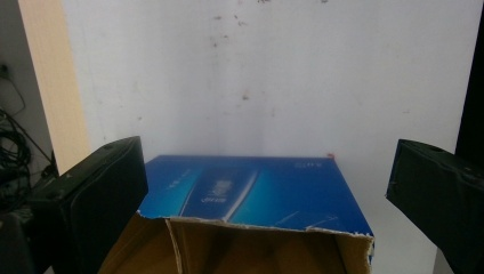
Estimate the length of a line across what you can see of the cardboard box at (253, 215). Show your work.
Actual span ≈ 17.7 cm
Edge pixels: (140, 214), (363, 216)
Apparent span = sqrt((363 - 140)^2 + (216 - 214)^2) = 223 px
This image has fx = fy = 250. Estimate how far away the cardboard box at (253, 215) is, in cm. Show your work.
Depth = focal length * actual span / apparent span = 250 * 17.7 / 223 = 19.8 cm
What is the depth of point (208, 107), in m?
0.335
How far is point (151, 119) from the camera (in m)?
0.352
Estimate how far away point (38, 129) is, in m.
1.415
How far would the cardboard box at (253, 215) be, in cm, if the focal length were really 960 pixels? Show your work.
Depth = focal length * actual span / apparent span = 960 * 17.7 / 223 = 76.2 cm
